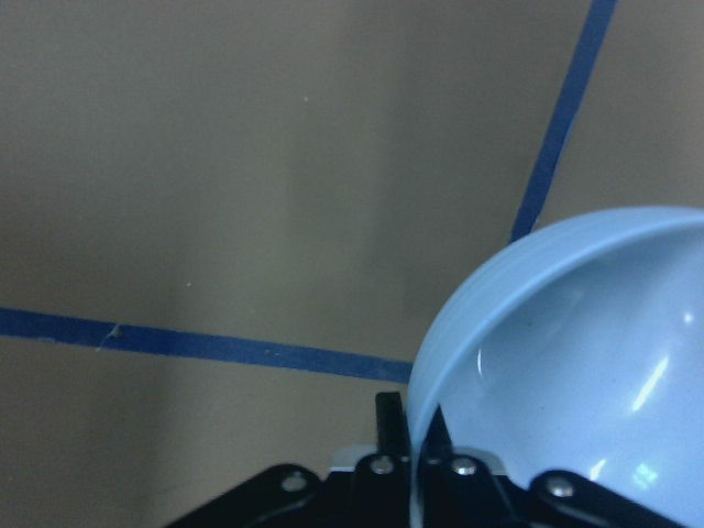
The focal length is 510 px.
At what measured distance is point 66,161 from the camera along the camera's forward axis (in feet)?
0.540

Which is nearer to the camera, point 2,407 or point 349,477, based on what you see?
point 349,477

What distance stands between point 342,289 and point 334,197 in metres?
0.037

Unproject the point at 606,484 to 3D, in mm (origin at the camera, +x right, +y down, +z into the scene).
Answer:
(90, 78, 181)

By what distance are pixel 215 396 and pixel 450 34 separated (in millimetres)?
162

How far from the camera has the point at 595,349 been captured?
182 mm

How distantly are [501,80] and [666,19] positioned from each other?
74 millimetres

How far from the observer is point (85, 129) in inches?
6.42

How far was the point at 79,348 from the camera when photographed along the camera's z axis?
0.600 ft

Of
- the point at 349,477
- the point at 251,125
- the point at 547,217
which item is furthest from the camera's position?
the point at 547,217

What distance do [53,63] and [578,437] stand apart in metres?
0.215

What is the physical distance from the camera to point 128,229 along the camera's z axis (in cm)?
17.5

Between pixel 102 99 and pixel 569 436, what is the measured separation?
19.6 centimetres

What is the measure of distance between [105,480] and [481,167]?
192 mm

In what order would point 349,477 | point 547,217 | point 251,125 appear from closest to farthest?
point 349,477 → point 251,125 → point 547,217

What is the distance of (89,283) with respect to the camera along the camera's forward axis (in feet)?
0.582

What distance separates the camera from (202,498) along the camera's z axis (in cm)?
21.4

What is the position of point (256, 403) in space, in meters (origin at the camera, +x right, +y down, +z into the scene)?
(-0.040, 0.055, 0.206)

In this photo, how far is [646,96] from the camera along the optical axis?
0.208 metres

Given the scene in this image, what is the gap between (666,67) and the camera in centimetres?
20.7

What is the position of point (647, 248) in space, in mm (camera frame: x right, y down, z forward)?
(98, -6, 170)

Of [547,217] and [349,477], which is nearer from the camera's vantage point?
[349,477]
